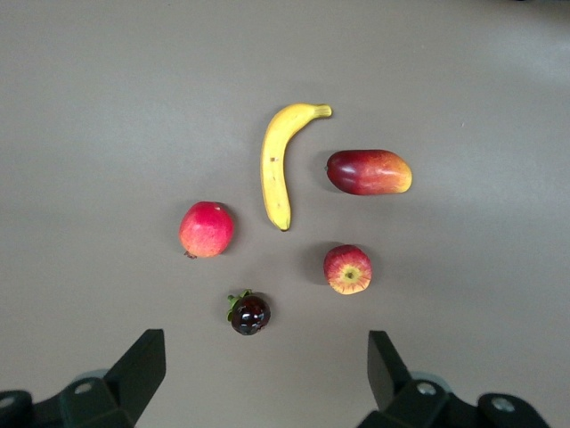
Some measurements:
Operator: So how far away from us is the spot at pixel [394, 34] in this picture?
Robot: Around 497 mm.
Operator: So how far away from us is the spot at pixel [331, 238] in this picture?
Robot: Around 541 mm.
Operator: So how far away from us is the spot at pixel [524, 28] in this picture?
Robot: Around 495 mm.
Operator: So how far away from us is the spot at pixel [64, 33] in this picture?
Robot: Around 500 mm.
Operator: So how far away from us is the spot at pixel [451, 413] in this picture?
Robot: Around 99 mm.
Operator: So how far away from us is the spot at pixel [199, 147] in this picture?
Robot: Around 522 mm.
